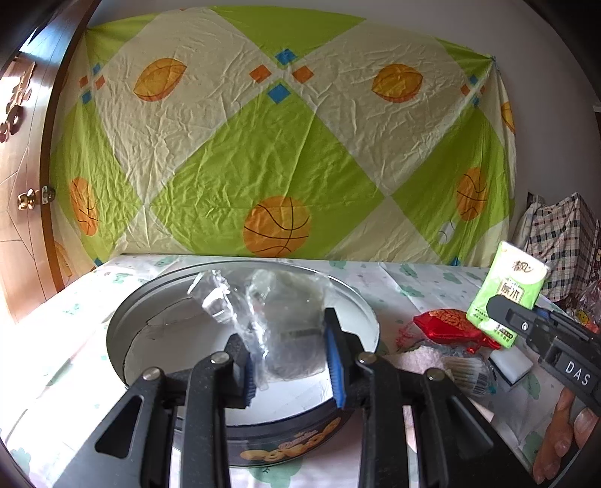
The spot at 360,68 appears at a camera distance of 14.5 inches.
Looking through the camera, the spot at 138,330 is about 8.7 inches away.
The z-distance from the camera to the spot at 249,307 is 3.8 inches.
